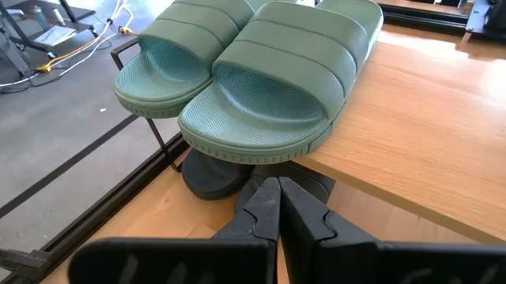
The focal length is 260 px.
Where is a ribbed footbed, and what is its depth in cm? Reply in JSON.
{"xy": [250, 111], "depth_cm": 18.4}
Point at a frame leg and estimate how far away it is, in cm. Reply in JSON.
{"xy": [176, 168], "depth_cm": 36.4}
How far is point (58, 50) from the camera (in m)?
2.240
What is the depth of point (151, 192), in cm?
34.3
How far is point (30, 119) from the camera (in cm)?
170.1
